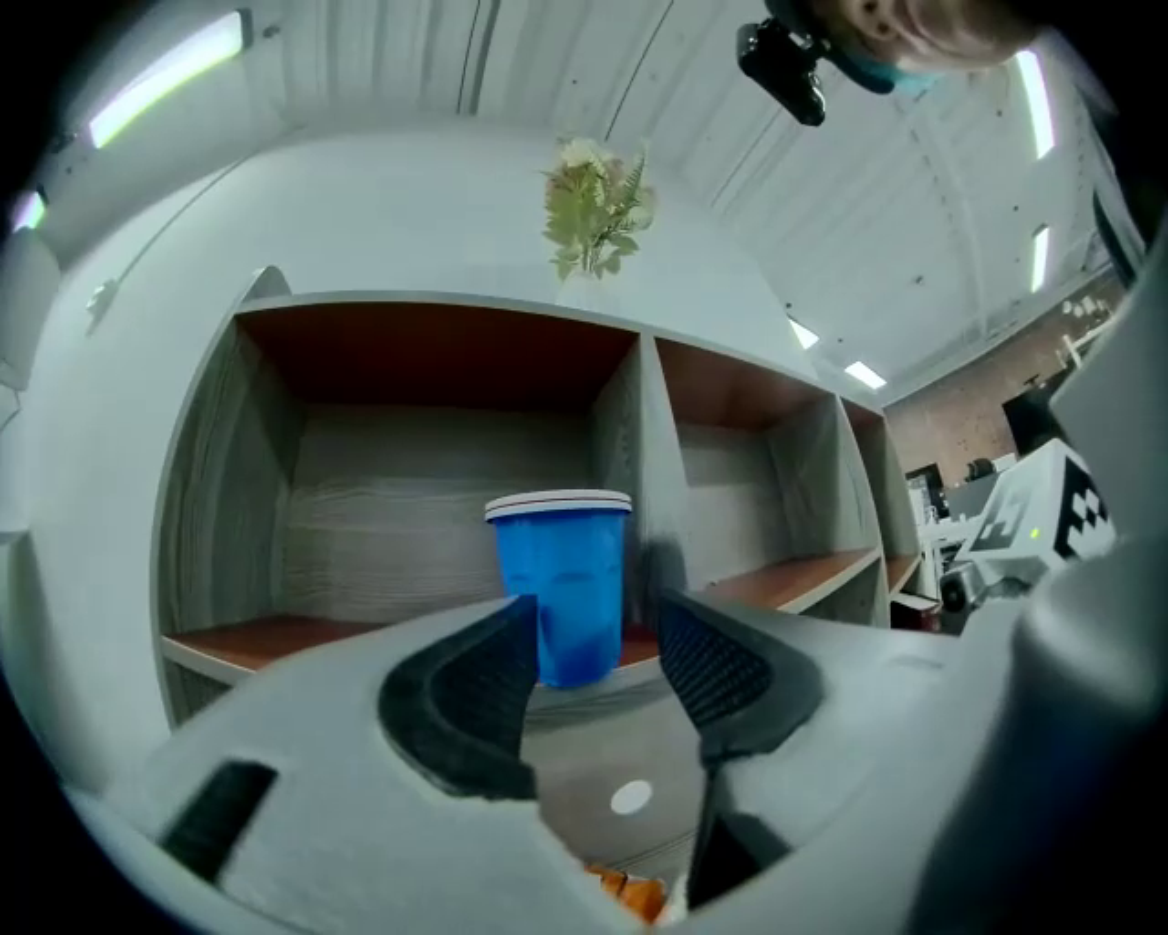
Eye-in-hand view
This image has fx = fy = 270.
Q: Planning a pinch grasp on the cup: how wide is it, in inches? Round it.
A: around 2 inches
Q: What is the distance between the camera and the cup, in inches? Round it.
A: around 4 inches
